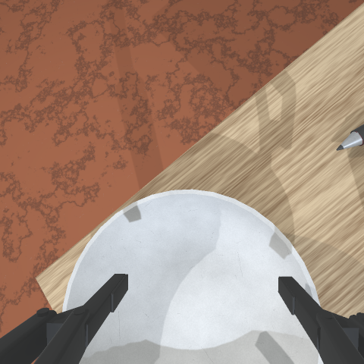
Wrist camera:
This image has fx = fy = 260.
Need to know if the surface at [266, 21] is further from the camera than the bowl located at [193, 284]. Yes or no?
Yes
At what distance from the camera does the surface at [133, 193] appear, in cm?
The surface at [133, 193] sits about 107.8 centimeters away.
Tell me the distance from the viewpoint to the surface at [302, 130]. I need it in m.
Depth: 0.205 meters.
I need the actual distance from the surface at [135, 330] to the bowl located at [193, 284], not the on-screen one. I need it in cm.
roughly 5.7 centimeters
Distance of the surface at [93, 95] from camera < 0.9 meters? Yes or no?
No
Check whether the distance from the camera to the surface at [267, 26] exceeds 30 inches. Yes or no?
Yes
